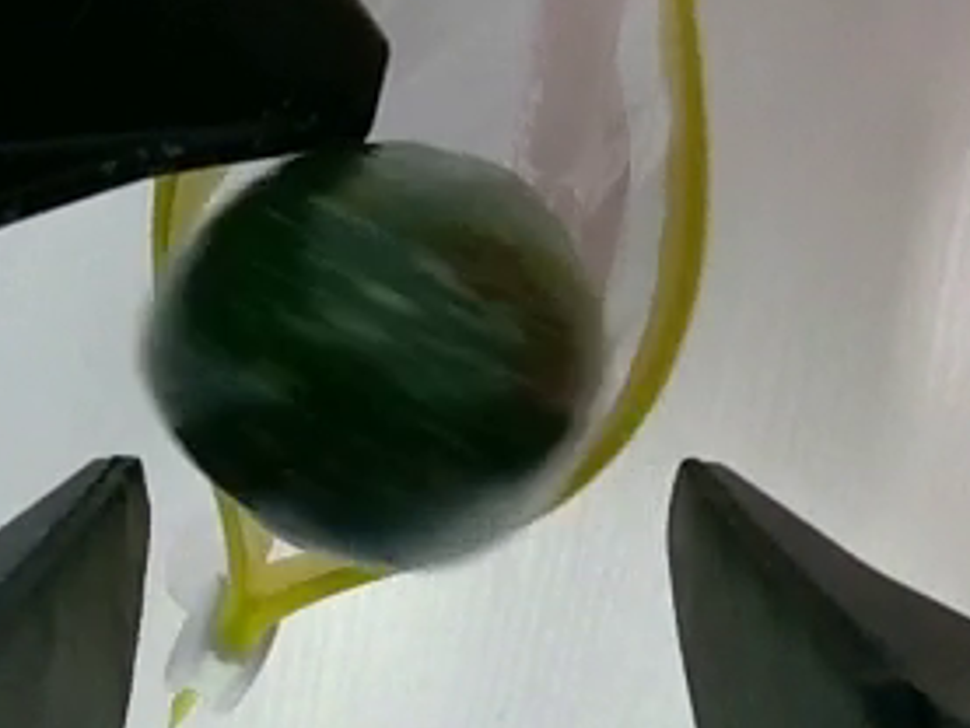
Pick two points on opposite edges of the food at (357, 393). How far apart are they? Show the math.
Actual size ≈ 4.4 cm
Opposite edges: (310, 552), (431, 150)
Size in pixels = √((431 - 310)² + (552 - 150)²) = 420 px
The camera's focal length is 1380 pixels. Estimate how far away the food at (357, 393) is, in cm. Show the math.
Distance = focal length · actual size / size in pixels = 1380 · 4.4 / 420 = 14.5 cm
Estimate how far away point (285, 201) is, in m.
0.140
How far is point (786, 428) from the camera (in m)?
0.274
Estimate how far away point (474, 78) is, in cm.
28.1
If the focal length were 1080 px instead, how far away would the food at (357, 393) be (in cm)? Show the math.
Distance = focal length · actual size / size in pixels = 1080 · 4.4 / 420 = 11.3 cm
